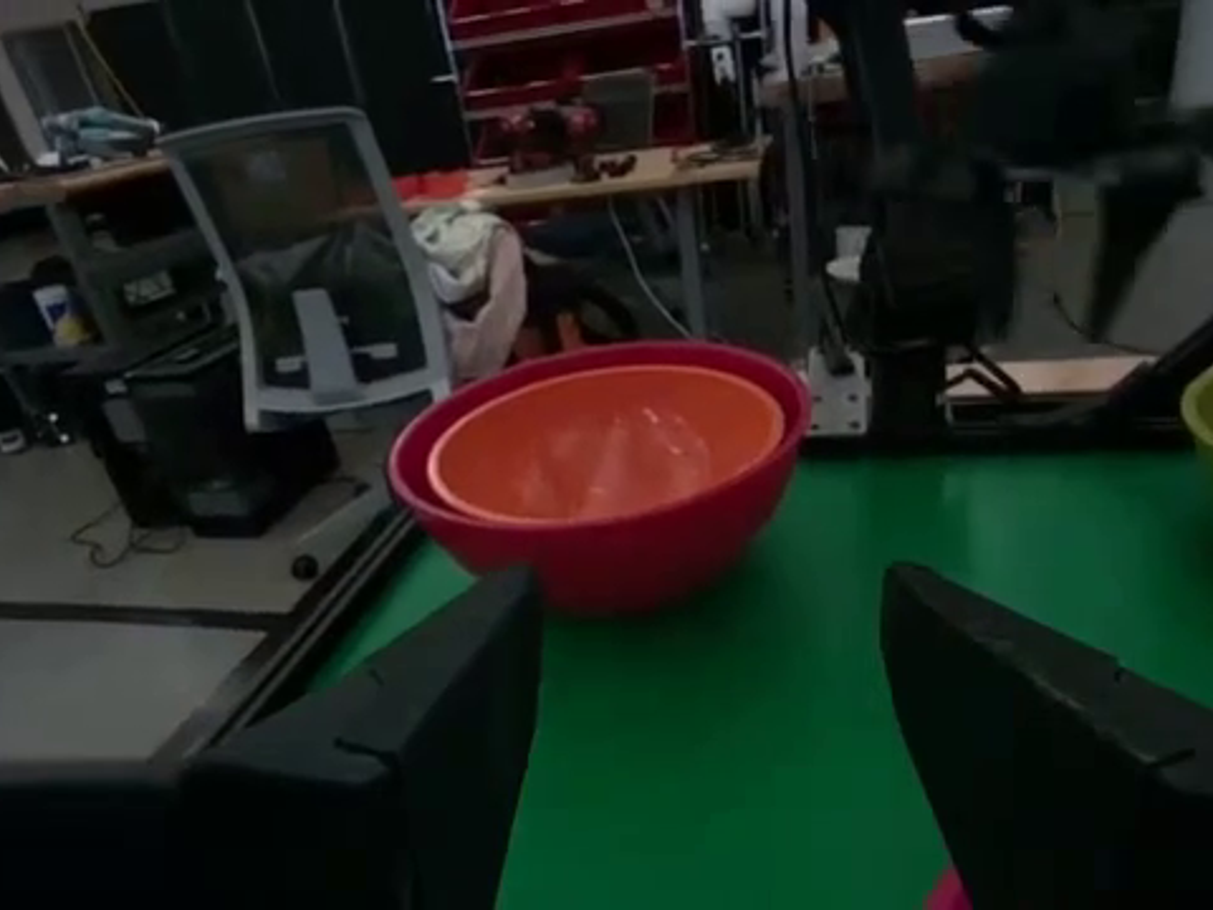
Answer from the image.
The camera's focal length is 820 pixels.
Along the camera's axes, how far is it from the red bowl at pixel (617, 567) to the orange bowl at pixel (602, 443) in each of left/right, up/down and forward/back? Report lengths in centimetres. left 1.9 cm, up 6.8 cm, forward 17.5 cm
Is the red bowl at pixel (617, 567) too wide to fit in a gripper that opens to 50 cm? no
